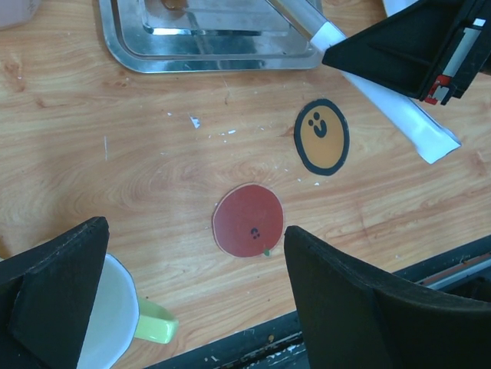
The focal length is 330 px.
Q1. To reach the red coaster at (248,220), which is stationary, would the green handle move closer to the camera or farther from the camera?
A1. farther

Q2. With the green handle as the goal, is the required motion of the orange coaster at (321,137) to the left or to the right in the image?
A2. left

Q3. Within the camera frame, is the green handle situated up or down from the orange coaster at (321,137)?
A3. down

Q4. Should the gripper move to the right or to the left in order to pull away from the red coaster at (248,220)?
A4. left

Q5. To get the orange coaster at (321,137) to the red coaster at (248,220), which way does it have to go in the frame: down or up?
A5. down

Q6. Camera-relative depth: does the green handle move closer or farther to get to the orange coaster at (321,137)?
A6. farther

